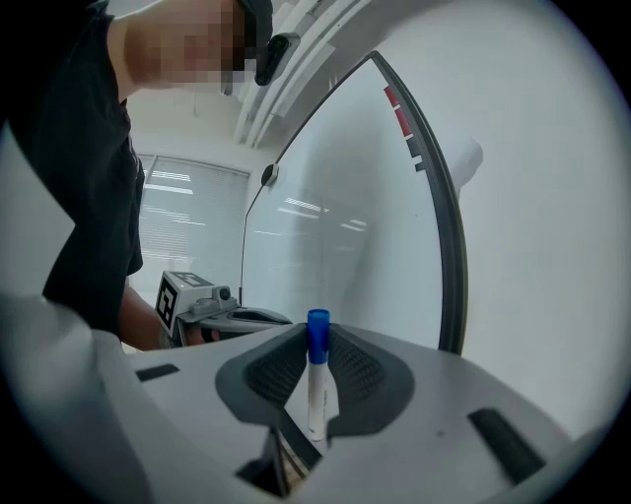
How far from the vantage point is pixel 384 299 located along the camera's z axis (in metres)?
0.148

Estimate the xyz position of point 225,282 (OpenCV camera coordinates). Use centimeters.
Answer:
(-89.3, 30.2, 130.5)

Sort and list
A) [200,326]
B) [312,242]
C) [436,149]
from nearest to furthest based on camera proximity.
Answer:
[436,149]
[200,326]
[312,242]

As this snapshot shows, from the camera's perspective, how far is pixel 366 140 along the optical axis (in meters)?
0.183

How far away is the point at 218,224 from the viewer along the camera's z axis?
1.308 m

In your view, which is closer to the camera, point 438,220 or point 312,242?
point 438,220

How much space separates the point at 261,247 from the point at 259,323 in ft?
1.622

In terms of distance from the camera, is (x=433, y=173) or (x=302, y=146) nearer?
(x=433, y=173)

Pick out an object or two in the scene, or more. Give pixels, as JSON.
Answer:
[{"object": "whiteboard marker", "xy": [316, 379]}]

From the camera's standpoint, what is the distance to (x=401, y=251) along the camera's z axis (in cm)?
13.7

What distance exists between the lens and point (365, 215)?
0.180 m

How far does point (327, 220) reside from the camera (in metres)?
0.244

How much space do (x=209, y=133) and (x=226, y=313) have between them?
212.2cm

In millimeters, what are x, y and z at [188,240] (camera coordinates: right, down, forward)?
(-1196, -98, 1139)

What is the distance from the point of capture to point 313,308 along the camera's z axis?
0.846 ft

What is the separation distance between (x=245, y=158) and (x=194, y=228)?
982 millimetres

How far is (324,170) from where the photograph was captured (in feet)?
0.865

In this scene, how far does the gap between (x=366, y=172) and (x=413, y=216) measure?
3.68 inches
